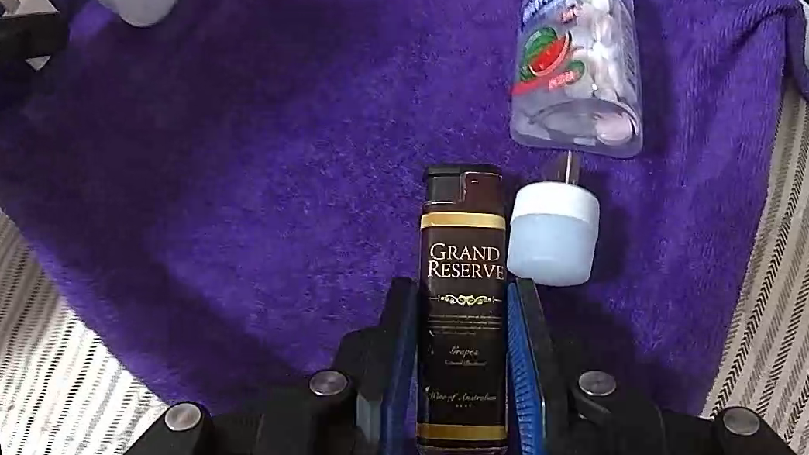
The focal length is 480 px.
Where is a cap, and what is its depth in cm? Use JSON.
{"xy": [552, 234], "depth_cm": 11.5}
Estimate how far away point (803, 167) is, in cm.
14.5
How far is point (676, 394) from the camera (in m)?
0.09
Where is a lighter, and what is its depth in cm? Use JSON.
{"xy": [463, 309], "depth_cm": 11.6}
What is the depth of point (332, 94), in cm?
15.6
